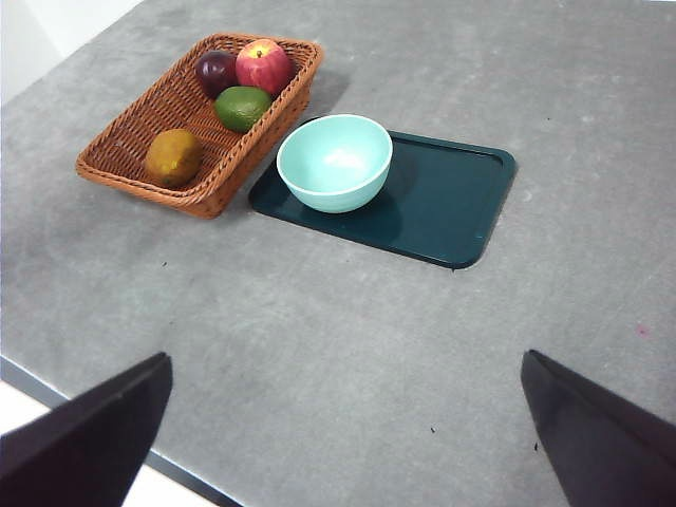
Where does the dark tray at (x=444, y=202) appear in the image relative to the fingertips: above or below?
Above.
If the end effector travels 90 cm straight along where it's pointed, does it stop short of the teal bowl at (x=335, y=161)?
Nope.
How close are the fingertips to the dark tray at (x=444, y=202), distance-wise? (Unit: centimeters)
39.3 cm.
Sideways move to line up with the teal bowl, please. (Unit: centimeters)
1.2 cm left.
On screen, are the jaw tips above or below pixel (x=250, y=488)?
Above.
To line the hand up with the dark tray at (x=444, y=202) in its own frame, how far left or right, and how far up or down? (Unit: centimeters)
10.1 cm right / 5.8 cm down.
